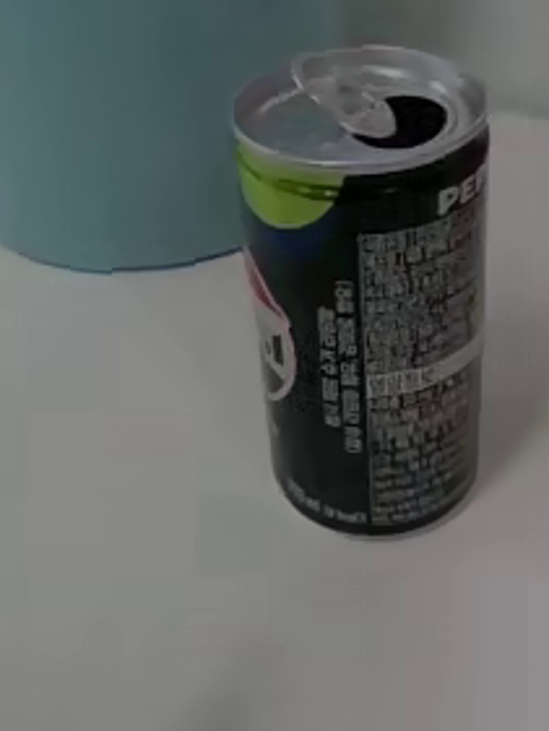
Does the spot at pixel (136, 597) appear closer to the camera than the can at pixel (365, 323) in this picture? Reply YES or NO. NO
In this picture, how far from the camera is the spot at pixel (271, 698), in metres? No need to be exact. 0.22
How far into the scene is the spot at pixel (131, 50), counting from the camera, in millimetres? 291
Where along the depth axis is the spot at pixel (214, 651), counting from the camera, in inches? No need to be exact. 9
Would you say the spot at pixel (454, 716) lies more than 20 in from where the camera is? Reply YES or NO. NO
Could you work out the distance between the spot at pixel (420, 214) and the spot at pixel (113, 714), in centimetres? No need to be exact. 12
